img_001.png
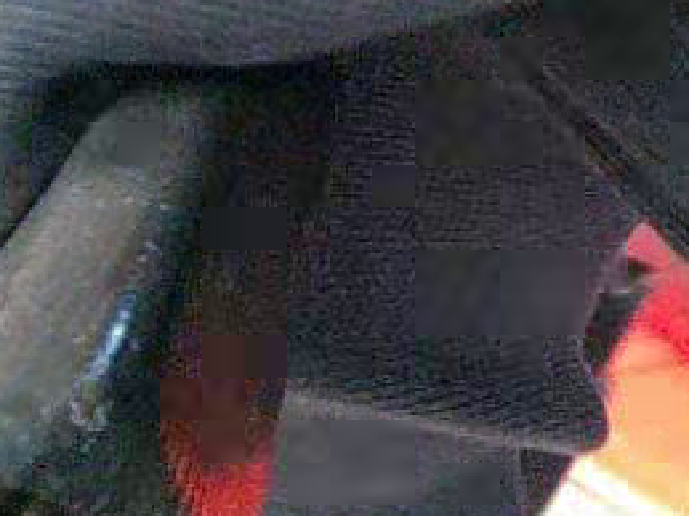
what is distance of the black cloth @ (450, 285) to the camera Depth: 0.127 m.
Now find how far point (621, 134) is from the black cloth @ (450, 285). 0.032 m
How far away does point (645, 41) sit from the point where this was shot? Approximately 0.089 m.
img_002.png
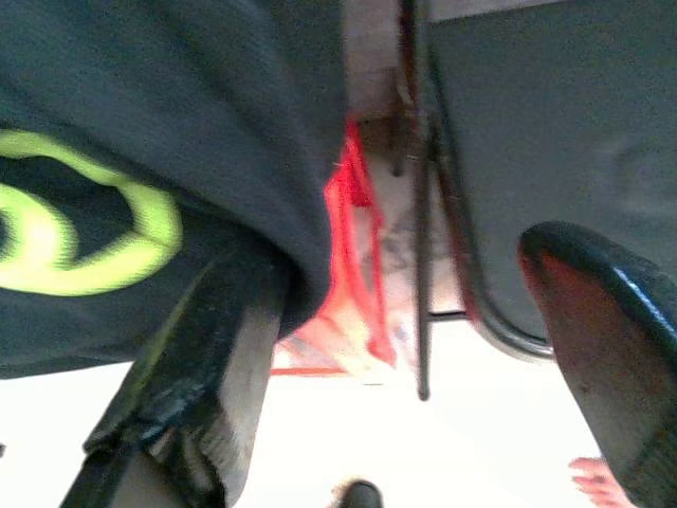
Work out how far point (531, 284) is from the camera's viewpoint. Approximately 0.101 m.
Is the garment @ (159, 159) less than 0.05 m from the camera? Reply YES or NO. NO
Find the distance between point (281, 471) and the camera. Estimated at 0.677 m.
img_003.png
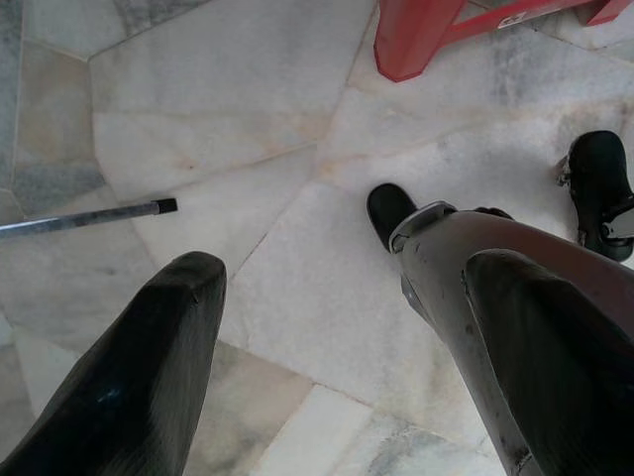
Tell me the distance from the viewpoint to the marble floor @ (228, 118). Estimated at 0.616 m.
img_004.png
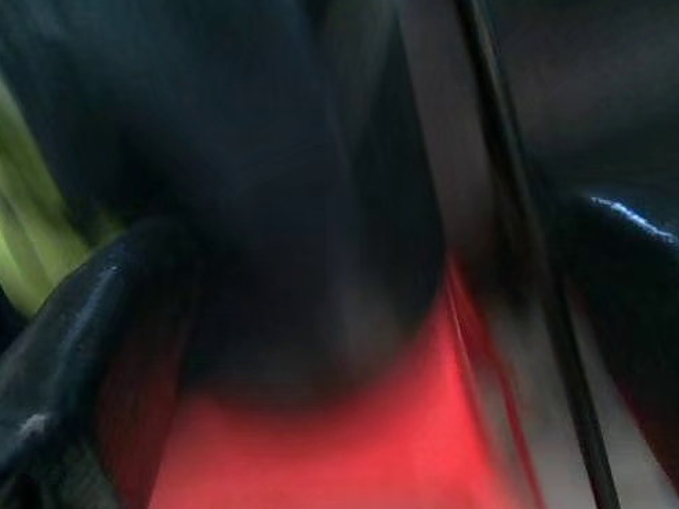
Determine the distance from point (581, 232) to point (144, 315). approx 0.066 m
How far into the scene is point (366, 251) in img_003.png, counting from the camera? Maybe 0.629 m.
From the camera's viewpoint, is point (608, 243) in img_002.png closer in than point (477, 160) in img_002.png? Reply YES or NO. YES
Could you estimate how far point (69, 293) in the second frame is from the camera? About 0.106 m from the camera.
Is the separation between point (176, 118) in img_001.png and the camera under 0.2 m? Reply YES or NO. YES
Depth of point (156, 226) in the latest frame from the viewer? Point (156, 226) in the latest frame sits about 0.087 m away.
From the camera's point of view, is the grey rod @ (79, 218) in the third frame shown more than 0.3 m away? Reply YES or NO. YES
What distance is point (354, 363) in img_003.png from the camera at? 0.660 m or so.
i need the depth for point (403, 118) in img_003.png 0.595 m, roughly.
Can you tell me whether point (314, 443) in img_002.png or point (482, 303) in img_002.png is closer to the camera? point (482, 303) in img_002.png
